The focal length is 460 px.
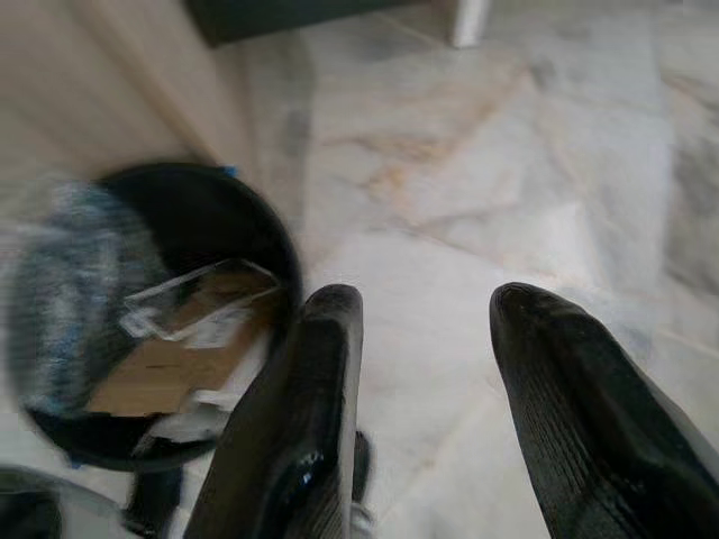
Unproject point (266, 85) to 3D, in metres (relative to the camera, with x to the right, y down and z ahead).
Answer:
(-0.167, -0.323, 0.837)

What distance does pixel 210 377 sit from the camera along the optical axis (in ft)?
1.358

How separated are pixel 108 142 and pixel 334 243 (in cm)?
35.6

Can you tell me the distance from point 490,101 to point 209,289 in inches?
23.13

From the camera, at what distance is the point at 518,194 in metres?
0.735

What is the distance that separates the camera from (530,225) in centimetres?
71.3

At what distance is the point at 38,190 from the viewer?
44.1 cm

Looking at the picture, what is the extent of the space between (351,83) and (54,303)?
0.602 m

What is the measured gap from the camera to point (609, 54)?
829 mm

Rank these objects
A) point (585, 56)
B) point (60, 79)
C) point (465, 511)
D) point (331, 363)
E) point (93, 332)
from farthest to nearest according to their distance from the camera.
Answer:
point (585, 56), point (465, 511), point (93, 332), point (60, 79), point (331, 363)

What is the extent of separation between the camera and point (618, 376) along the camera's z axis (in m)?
0.061

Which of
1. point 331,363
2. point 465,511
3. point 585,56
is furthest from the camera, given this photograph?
point 585,56

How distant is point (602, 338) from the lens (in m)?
0.068

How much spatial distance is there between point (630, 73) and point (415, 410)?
27.90 inches

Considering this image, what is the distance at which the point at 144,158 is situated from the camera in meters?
0.500

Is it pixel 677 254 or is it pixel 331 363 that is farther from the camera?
pixel 677 254

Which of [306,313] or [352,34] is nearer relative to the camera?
[306,313]

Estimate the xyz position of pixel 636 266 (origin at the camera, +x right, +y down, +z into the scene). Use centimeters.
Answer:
(41.7, 0.7, 68.1)

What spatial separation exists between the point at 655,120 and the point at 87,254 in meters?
0.898

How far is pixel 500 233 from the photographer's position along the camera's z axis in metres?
0.713

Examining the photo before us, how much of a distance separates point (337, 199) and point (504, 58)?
15.98 inches

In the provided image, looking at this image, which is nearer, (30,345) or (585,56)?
(30,345)

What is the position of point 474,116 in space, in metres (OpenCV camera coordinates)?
(0.205, -0.257, 0.802)
